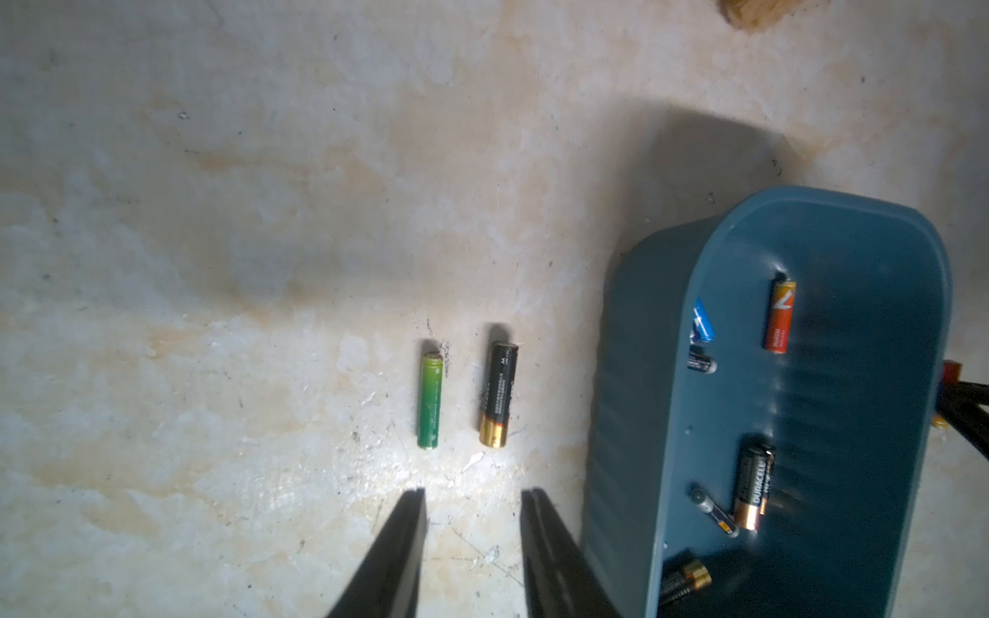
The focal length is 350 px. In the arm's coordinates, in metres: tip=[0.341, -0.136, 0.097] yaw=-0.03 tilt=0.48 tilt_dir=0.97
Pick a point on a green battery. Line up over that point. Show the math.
Green battery: pixel (430, 387)
Spot straight below the gripper: (439, 411)
Offset right in the picture ~ -0.004 m
Offset up in the picture ~ 0.012 m
Picture right, in the arm's axes = (cos(yaw), sin(yaw)) = (cos(-0.03), sin(-0.03)) = (1.000, -0.030)
Picture up, in the arm's axes = (-sin(yaw), cos(yaw)) = (0.030, 1.000)
Move = offset right * picture right + offset up * picture up = -0.004 * (1.000, -0.030) + 0.012 * (0.030, 1.000) = (-0.004, 0.012) m
Target = tip + move = (0.341, -0.136) + (-0.004, 0.012) = (0.337, -0.124) m
Distance to move = sqrt((-0.004)**2 + 0.012**2) = 0.013 m
Already lined up (within 0.02 m)? 0.013 < 0.02, so yes
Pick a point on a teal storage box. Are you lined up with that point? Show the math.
Teal storage box: pixel (839, 397)
Spot straight below the gripper: (439, 411)
Offset right in the picture ~ 0.237 m
Offset up in the picture ~ -0.007 m, after correcting for the viewing angle (in raw pixels, the point is above the landing spot)
Picture right, in the arm's axes = (cos(yaw), sin(yaw)) = (cos(-0.03), sin(-0.03)) = (1.000, -0.030)
Picture up, in the arm's axes = (-sin(yaw), cos(yaw)) = (0.030, 1.000)
Move = offset right * picture right + offset up * picture up = 0.237 * (1.000, -0.030) + (-0.007) * (0.030, 1.000) = (0.237, -0.014) m
Target = tip + move = (0.341, -0.136) + (0.237, -0.014) = (0.578, -0.150) m
Distance to move = sqrt(0.237**2 + (-0.014)**2) = 0.237 m
Lined up (within 0.02 m)? 0.237 >= 0.02, so no
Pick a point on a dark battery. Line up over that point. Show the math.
Dark battery: pixel (502, 359)
Spot straight below the gripper: (439, 411)
Offset right in the picture ~ 0.030 m
Offset up in the picture ~ 0.023 m
Picture right, in the arm's axes = (cos(yaw), sin(yaw)) = (cos(-0.03), sin(-0.03)) = (1.000, -0.030)
Picture up, in the arm's axes = (-sin(yaw), cos(yaw)) = (0.030, 1.000)
Move = offset right * picture right + offset up * picture up = 0.030 * (1.000, -0.030) + 0.023 * (0.030, 1.000) = (0.031, 0.022) m
Target = tip + move = (0.341, -0.136) + (0.031, 0.022) = (0.372, -0.114) m
Distance to move = sqrt(0.031**2 + 0.022**2) = 0.038 m
Already lined up (within 0.02 m)? 0.038 >= 0.02, so no
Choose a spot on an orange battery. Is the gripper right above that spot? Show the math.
Orange battery: pixel (784, 288)
Spot straight below the gripper: (439, 411)
Offset right in the picture ~ 0.215 m
Offset up in the picture ~ 0.054 m
Picture right, in the arm's axes = (cos(yaw), sin(yaw)) = (cos(-0.03), sin(-0.03)) = (1.000, -0.030)
Picture up, in the arm's axes = (-sin(yaw), cos(yaw)) = (0.030, 1.000)
Move = offset right * picture right + offset up * picture up = 0.215 * (1.000, -0.030) + 0.054 * (0.030, 1.000) = (0.217, 0.048) m
Target = tip + move = (0.341, -0.136) + (0.217, 0.048) = (0.558, -0.088) m
Distance to move = sqrt(0.217**2 + 0.048**2) = 0.222 m
Lined up (within 0.02 m)? 0.222 >= 0.02, so no
